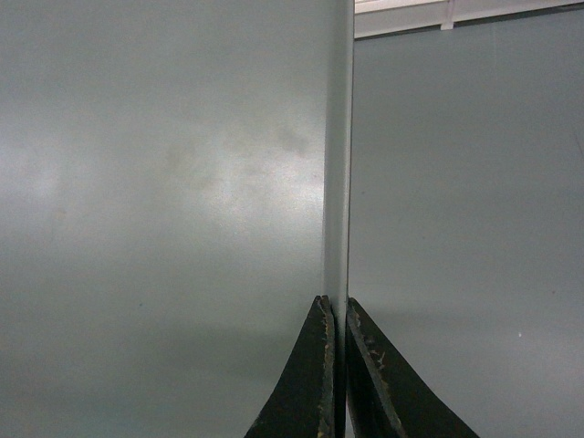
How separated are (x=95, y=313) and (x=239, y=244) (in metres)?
0.056

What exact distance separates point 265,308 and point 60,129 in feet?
0.350

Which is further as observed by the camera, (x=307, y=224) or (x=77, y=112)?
(x=77, y=112)

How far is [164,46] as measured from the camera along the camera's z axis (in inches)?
5.33

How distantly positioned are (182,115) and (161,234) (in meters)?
0.043

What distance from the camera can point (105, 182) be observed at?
130 millimetres

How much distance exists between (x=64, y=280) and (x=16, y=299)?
0.82 inches

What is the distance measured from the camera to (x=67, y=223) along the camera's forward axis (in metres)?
0.131

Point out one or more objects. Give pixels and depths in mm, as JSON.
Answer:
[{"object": "silver tray", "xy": [164, 182], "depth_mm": 125}]

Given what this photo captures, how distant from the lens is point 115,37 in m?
0.142

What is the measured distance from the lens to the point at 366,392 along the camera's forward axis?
0.238ft

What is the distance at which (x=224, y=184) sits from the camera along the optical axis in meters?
0.120

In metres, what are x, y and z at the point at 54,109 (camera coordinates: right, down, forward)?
(-0.096, -0.046, 0.142)

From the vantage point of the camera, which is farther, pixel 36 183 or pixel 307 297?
pixel 36 183

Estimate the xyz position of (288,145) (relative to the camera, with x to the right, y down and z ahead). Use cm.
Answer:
(-0.3, -2.6, 11.9)

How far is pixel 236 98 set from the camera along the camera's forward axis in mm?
125

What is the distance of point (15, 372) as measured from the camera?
129 mm
